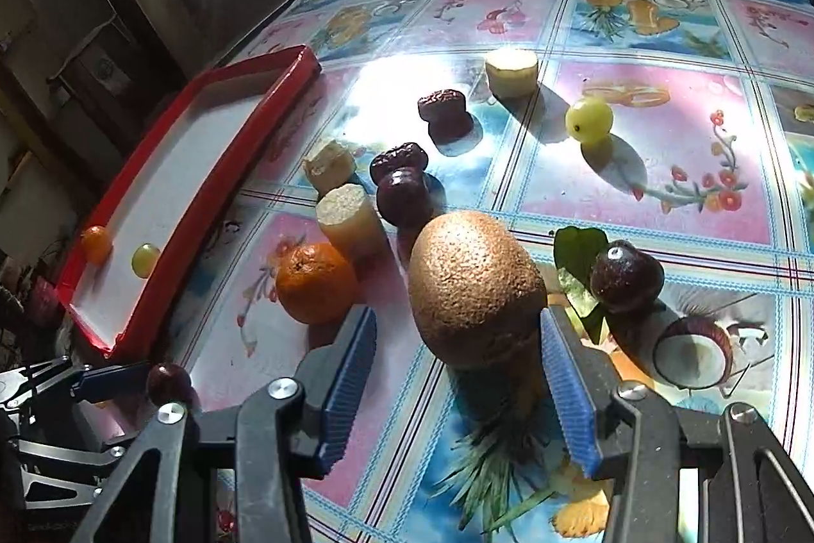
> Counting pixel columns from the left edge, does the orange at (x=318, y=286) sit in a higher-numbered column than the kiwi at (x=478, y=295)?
no
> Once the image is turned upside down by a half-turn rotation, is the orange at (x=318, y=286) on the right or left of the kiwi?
right
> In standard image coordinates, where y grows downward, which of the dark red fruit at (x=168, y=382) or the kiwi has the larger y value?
the dark red fruit
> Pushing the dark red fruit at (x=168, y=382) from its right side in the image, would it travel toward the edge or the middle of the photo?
the edge
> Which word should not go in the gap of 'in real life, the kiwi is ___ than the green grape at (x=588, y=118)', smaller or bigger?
smaller
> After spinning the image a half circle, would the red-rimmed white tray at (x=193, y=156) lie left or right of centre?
right
